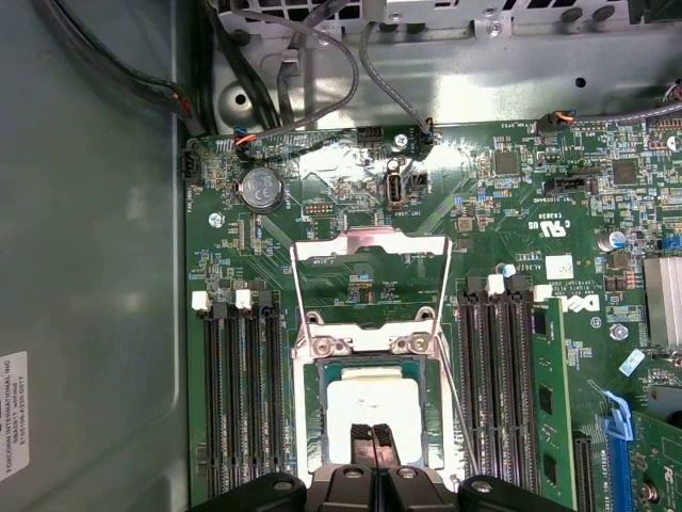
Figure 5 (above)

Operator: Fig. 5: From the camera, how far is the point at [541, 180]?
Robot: About 20.8 centimeters.
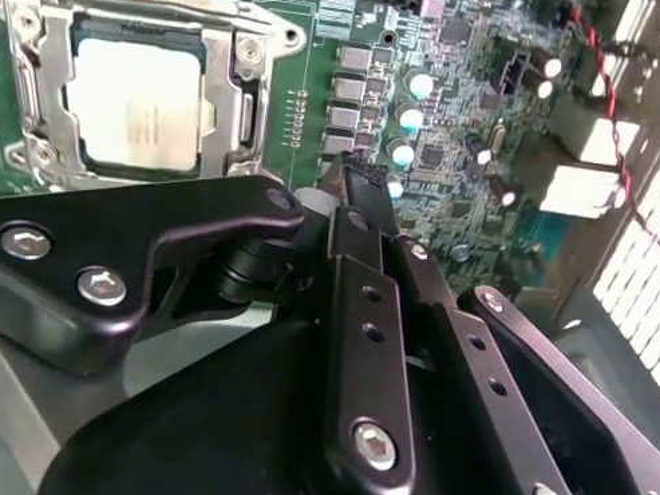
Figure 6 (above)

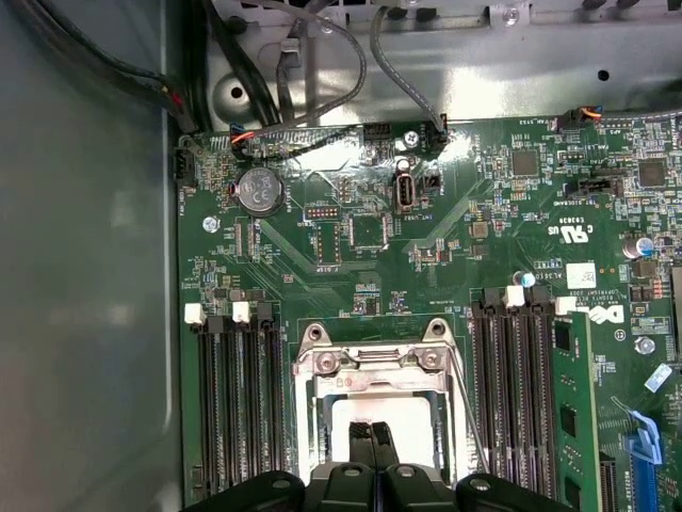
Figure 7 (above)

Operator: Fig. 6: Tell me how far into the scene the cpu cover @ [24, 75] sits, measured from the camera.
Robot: About 16.5 centimeters.
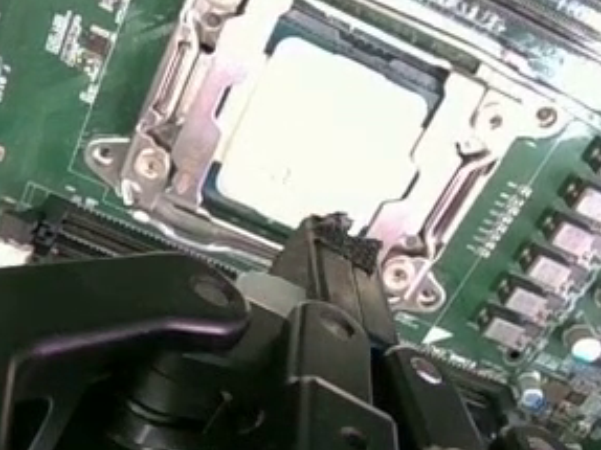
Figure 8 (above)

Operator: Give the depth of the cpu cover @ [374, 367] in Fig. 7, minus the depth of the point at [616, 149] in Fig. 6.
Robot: 3.6 centimeters.
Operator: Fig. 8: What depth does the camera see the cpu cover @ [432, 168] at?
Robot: About 20.5 centimeters.
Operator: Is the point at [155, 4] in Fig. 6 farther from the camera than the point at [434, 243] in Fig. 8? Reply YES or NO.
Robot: NO.
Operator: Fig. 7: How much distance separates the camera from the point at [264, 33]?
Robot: About 21.6 centimeters.
